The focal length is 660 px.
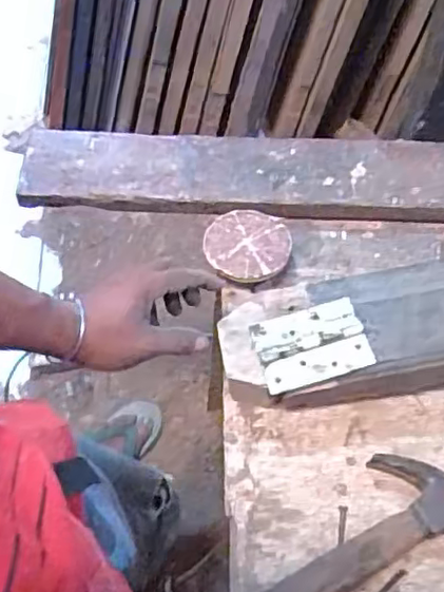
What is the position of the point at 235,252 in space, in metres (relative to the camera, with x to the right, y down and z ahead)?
(0.015, -0.046, 0.698)

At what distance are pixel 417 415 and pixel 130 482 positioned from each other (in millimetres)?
329

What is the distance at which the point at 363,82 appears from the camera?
1.656 metres

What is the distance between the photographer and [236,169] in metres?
0.755

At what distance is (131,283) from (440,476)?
31.7 cm

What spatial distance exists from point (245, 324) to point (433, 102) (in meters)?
1.299

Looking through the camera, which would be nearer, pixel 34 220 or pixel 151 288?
pixel 151 288

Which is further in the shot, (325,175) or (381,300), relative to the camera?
(325,175)

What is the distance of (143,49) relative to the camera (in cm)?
176.0

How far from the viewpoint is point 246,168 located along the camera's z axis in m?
0.755

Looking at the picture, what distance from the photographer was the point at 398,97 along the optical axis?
1683 millimetres

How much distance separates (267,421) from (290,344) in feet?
0.265

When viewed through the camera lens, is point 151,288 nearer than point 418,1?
Yes

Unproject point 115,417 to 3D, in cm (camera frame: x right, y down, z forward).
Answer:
(-20.2, 22.9, 129.4)

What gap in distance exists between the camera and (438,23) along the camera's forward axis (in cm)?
151.0

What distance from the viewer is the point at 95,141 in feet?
2.527

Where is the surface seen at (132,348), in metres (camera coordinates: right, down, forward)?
(-0.074, 0.043, 0.558)

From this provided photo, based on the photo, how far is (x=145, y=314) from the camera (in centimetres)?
57.2

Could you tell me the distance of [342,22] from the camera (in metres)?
1.471

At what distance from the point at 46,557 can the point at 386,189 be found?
1.800ft

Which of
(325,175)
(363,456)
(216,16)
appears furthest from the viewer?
(216,16)

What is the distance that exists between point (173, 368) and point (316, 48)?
816 mm

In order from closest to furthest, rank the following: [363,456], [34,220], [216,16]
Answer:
[363,456] → [216,16] → [34,220]
